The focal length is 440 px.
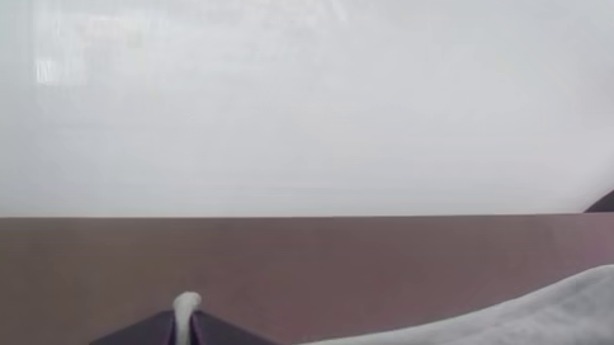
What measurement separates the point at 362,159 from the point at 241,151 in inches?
3.50

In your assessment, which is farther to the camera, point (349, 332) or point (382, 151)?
point (382, 151)

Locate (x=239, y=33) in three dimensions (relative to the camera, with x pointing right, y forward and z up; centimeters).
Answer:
(-4.3, 28.9, 9.6)

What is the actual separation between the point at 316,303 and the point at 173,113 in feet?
0.502

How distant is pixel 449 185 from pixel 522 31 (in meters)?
0.229

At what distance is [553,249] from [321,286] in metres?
0.235

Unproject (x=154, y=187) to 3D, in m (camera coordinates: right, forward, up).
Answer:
(-0.085, 0.234, -0.008)

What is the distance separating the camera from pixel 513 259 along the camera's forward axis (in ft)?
0.916

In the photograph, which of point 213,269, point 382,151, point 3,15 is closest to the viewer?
point 213,269

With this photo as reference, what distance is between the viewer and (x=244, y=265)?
183 mm

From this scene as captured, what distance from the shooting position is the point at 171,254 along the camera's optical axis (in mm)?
169

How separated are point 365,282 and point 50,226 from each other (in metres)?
0.147

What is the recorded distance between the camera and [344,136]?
0.320 meters

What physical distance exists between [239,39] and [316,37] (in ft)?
0.199

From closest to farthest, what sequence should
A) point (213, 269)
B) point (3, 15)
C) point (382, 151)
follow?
point (213, 269) < point (3, 15) < point (382, 151)

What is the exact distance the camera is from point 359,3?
32.7 cm

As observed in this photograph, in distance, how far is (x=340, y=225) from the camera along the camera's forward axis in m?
0.220

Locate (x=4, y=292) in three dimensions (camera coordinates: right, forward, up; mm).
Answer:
(-109, 128, -44)

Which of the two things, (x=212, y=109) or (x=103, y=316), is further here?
(x=212, y=109)

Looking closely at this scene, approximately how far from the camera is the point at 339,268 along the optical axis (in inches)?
8.08

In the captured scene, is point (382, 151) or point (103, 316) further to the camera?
point (382, 151)

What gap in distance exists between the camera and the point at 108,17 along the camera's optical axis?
249 millimetres

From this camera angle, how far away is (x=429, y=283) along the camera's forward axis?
22.9cm
